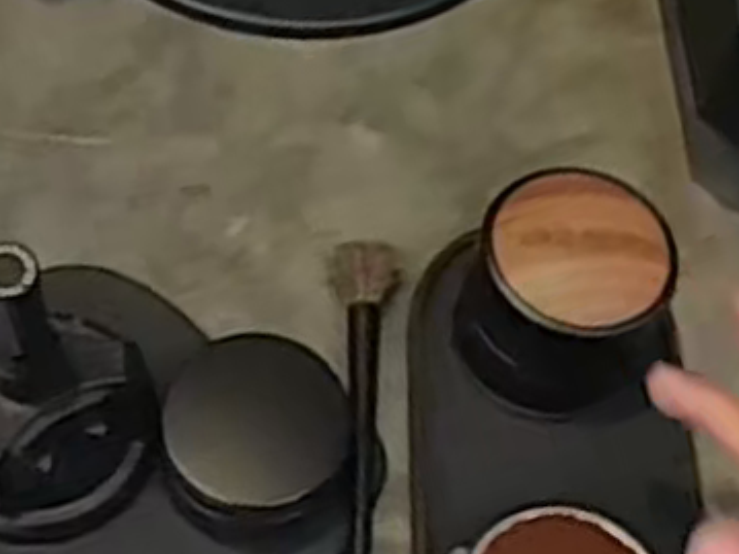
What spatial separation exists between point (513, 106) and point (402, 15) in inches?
2.59

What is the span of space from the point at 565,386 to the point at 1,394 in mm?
196

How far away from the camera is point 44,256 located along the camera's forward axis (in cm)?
51.3

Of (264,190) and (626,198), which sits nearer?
(626,198)

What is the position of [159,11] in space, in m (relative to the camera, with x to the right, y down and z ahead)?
(-0.088, -0.111, 0.583)

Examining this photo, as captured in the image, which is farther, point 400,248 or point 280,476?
point 400,248

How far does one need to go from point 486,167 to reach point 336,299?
87 millimetres

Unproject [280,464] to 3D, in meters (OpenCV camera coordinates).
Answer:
(-0.029, 0.061, 0.459)

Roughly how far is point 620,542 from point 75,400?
180mm

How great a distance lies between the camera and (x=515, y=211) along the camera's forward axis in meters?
0.47

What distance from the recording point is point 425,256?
1.765 ft

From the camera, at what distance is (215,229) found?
0.54 m

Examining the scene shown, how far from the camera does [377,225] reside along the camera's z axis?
1.788 ft

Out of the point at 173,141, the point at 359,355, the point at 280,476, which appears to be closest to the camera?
the point at 280,476

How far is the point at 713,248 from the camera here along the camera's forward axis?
540 millimetres

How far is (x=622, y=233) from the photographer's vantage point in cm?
46.5

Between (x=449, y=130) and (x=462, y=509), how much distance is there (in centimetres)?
16.4

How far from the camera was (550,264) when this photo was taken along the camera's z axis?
0.46 meters

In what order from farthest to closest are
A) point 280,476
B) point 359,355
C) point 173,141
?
1. point 173,141
2. point 359,355
3. point 280,476

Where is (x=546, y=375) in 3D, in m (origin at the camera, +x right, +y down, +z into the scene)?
(0.063, 0.035, 0.500)

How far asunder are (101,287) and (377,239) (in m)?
0.11

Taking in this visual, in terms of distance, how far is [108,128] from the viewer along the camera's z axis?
561 mm
